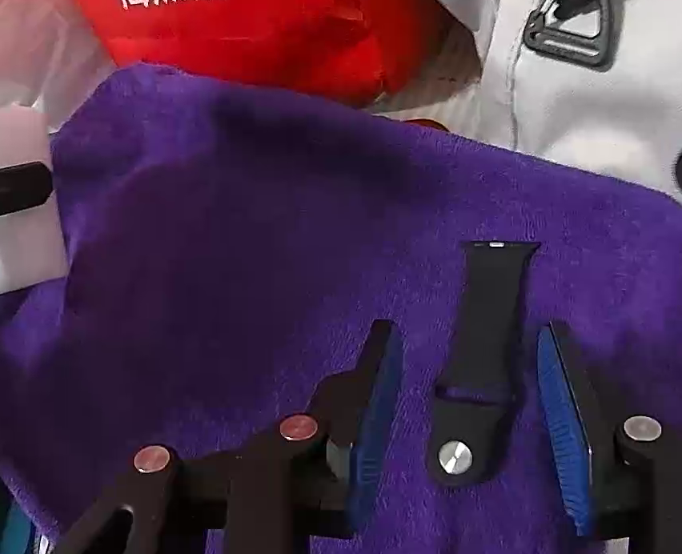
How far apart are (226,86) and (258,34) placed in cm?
3.1

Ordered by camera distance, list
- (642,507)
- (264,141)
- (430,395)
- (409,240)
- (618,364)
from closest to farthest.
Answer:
(642,507), (618,364), (430,395), (409,240), (264,141)

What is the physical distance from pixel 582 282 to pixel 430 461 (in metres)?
0.081

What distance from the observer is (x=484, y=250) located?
18.3cm

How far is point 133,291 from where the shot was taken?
0.230 m

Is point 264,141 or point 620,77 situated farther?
point 264,141

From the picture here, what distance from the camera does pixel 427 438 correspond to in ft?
0.521

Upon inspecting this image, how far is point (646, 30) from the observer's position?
11.4 cm

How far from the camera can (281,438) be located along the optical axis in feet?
0.272

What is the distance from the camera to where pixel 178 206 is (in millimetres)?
246

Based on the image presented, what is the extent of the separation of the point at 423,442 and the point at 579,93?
0.424 feet

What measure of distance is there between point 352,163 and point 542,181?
0.268 ft

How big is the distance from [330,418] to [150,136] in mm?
239

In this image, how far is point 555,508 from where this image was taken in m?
0.130

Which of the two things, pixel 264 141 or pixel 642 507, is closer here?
pixel 642 507

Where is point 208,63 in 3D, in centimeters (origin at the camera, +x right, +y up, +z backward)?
(-8.0, 11.4, -25.3)

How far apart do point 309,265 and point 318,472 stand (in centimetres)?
13.3

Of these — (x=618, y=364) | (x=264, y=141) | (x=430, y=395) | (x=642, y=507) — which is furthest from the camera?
(x=264, y=141)

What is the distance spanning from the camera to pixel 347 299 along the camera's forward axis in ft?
0.636

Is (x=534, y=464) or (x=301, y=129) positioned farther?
(x=301, y=129)

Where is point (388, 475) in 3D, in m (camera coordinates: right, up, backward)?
(0.013, -0.067, -0.157)

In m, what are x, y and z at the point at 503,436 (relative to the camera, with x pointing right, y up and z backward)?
(0.050, -0.054, -0.150)

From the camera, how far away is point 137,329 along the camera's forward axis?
21.8cm
